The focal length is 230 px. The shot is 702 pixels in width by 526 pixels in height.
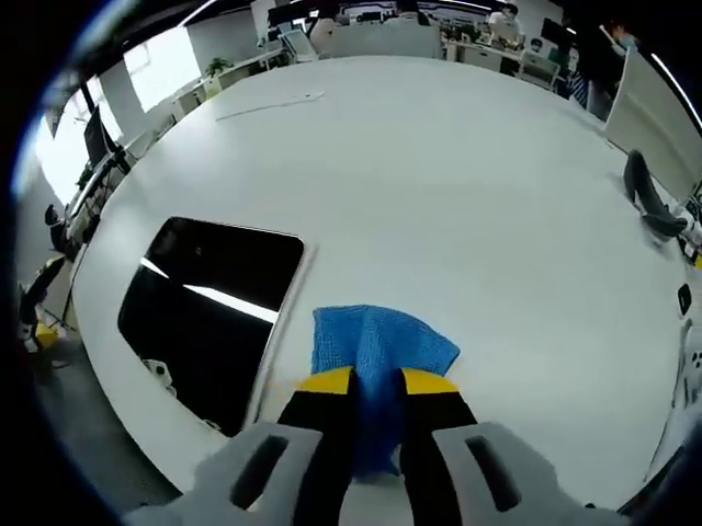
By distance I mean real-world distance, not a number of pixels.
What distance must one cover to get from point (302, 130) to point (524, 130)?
0.382m

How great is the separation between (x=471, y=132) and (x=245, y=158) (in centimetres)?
32.1

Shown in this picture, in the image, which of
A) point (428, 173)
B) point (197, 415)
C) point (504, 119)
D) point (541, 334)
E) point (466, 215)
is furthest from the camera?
point (504, 119)

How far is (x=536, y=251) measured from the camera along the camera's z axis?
0.167 meters

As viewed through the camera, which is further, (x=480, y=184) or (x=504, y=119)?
(x=504, y=119)

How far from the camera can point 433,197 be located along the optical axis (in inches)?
7.76

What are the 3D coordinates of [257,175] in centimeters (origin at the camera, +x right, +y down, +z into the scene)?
(-12.5, -10.6, 23.3)

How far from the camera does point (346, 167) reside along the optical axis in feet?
0.738

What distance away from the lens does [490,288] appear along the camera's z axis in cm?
15.3

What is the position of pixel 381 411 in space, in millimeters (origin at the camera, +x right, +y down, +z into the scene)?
(8, 68, 93)

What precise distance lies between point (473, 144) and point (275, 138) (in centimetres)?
27.4

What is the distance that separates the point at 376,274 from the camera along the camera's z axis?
0.163m

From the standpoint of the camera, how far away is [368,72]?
45.9 cm

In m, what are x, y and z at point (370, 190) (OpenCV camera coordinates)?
(0.005, -0.071, 0.205)

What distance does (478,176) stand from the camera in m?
0.212

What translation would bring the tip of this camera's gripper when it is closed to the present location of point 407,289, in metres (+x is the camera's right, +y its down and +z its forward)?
(0.018, -0.040, 0.028)

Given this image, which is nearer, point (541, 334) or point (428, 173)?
point (541, 334)

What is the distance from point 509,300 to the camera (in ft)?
0.486

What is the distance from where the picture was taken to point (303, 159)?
240mm

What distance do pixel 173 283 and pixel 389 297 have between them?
20.0cm

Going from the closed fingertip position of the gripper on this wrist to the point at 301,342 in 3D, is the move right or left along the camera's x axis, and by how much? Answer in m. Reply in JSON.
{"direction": "left", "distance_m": 0.053}

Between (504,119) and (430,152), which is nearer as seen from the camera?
(430,152)

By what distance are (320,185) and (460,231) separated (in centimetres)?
13.6

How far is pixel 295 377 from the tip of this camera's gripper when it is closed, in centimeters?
5.7

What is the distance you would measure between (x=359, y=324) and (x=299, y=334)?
49mm

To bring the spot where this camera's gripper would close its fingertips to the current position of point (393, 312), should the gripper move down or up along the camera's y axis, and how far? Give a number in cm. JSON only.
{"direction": "up", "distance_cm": 3.1}

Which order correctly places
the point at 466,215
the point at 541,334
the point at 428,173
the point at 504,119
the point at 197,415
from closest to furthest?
the point at 197,415 → the point at 541,334 → the point at 466,215 → the point at 428,173 → the point at 504,119
